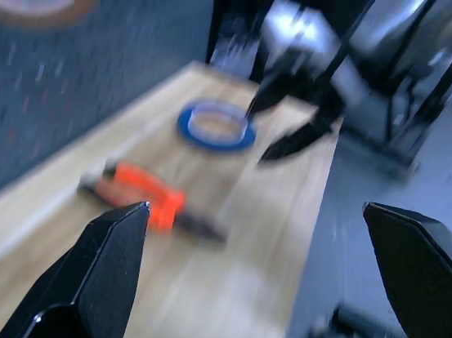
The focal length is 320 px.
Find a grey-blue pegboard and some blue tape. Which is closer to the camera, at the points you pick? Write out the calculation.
Grey-blue pegboard: at (43, 86), depth ≈ 32.0 cm
Blue tape: at (194, 134), depth ≈ 42.8 cm
Depths: 32.0 < 42.8
Closer: grey-blue pegboard
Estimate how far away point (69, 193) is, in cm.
32.3
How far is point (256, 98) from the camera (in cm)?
33.0
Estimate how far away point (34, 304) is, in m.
0.059
